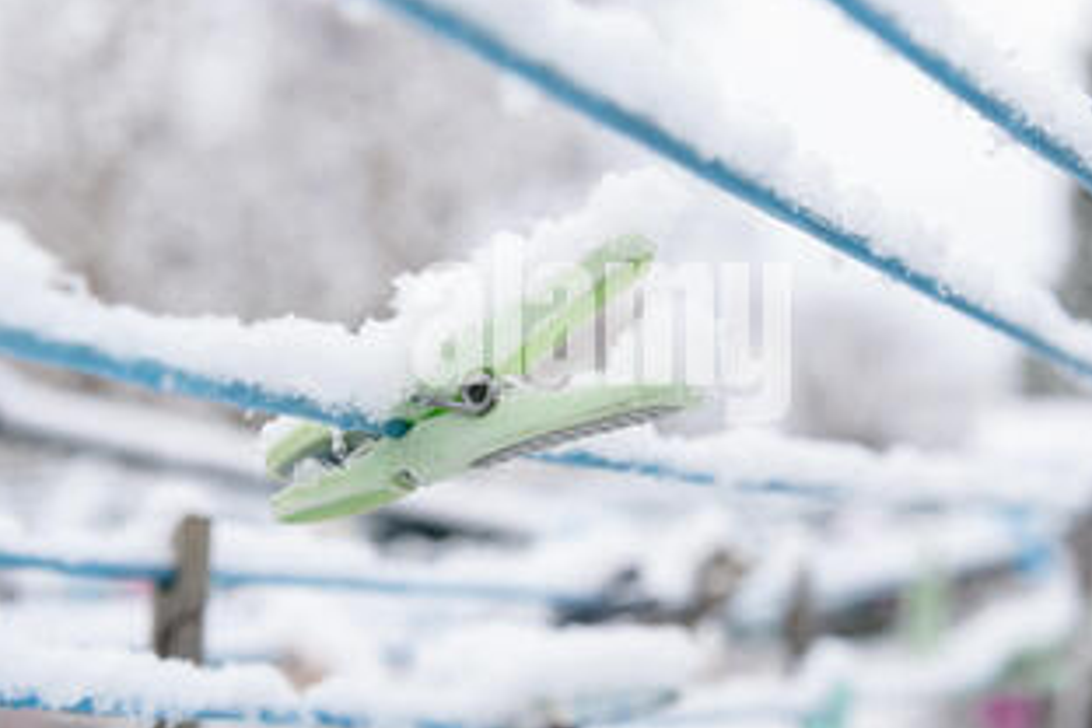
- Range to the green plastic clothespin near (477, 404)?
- 29.5 cm
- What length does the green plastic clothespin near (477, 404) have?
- 8.3 cm
